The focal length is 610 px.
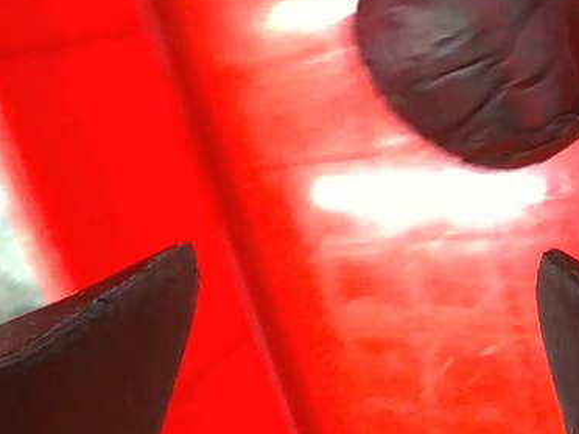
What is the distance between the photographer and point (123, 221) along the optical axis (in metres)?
0.25

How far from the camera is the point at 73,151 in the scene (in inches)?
9.21

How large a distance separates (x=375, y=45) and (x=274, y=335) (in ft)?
0.57

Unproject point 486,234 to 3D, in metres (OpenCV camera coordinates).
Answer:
(0.070, 0.006, 0.210)

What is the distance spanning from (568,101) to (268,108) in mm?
129

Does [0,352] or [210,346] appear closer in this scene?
[0,352]

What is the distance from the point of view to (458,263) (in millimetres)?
221

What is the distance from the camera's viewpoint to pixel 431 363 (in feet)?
0.81

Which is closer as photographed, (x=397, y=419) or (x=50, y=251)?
(x=50, y=251)

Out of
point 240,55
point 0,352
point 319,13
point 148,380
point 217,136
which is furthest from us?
point 217,136

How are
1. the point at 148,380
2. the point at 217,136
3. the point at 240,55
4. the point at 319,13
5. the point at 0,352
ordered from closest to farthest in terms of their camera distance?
the point at 0,352 < the point at 148,380 < the point at 319,13 < the point at 240,55 < the point at 217,136

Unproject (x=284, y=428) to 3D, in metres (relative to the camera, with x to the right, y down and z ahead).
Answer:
(-0.002, 0.102, 0.304)

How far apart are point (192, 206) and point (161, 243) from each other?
0.02 meters

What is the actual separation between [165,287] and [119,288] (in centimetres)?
1.9

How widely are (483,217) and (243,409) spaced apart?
146 mm

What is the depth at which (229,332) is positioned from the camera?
0.28 metres

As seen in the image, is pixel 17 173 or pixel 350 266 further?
pixel 350 266

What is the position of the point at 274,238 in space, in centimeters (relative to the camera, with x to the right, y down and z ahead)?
(-0.6, 0.9, 26.8)

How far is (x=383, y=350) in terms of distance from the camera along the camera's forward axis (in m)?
0.26

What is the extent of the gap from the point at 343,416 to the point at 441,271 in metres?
0.10

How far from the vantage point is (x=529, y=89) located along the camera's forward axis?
137 mm

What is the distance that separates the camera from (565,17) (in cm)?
13.0

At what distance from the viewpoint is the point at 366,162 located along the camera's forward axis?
226 mm
